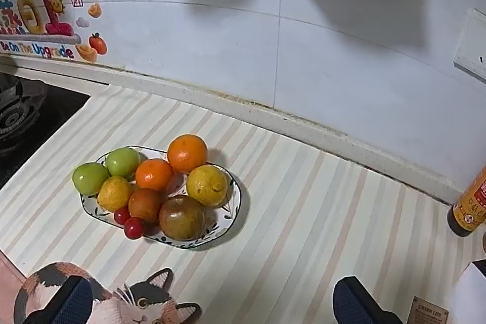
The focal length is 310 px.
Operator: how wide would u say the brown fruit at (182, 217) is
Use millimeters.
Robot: 63mm.
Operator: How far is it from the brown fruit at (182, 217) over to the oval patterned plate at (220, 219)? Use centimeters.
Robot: 7.3cm.
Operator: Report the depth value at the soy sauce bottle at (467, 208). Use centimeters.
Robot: 37.7cm.
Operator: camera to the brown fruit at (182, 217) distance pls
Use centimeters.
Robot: 41.1cm.
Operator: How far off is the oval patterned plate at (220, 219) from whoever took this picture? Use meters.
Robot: 0.461m.
